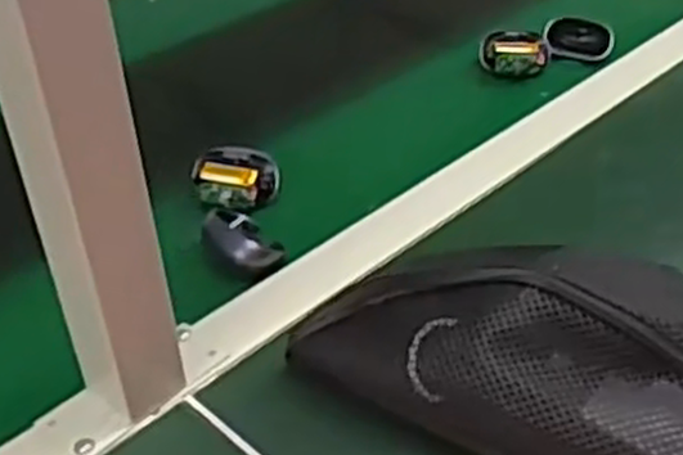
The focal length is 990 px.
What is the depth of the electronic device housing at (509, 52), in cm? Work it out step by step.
Edges: (478, 55), (549, 55)
True span ≈ 5.8 cm
Span in the image = 549 - 478 = 71 px
Depth = focal length * true span / span in the image = 990 * 5.8 / 71 = 80.9 cm
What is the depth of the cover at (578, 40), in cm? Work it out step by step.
Edges: (542, 33), (614, 45)
True span ≈ 6.1 cm
Span in the image = sqrt((614 - 542)^2 + (45 - 33)^2) = 73 px
Depth = focal length * true span / span in the image = 990 * 6.1 / 73 = 82.7 cm
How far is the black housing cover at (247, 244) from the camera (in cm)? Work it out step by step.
Edges: (206, 214), (271, 273)
True span ≈ 5.5 cm
Span in the image = sqrt((271 - 206)^2 + (273 - 214)^2) = 88 px
Depth = focal length * true span / span in the image = 990 * 5.5 / 88 = 61.9 cm
